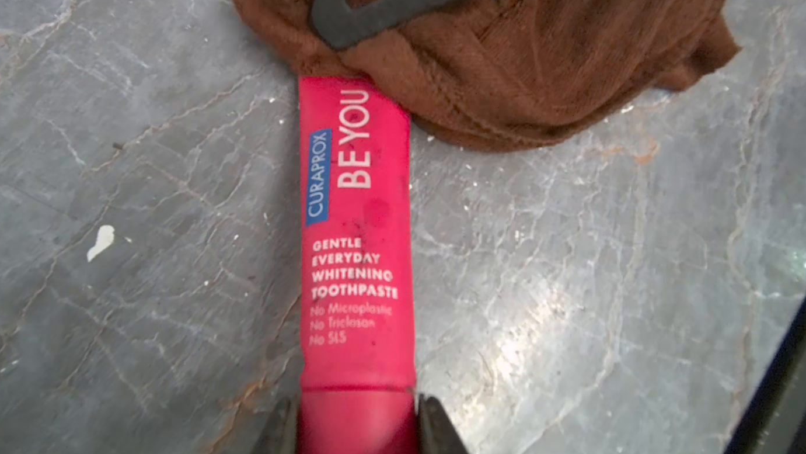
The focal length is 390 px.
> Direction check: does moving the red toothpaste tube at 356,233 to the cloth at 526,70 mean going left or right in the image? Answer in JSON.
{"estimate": "right"}
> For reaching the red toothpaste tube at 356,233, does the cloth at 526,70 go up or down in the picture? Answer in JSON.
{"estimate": "down"}
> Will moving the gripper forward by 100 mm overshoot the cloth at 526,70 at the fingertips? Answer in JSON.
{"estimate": true}
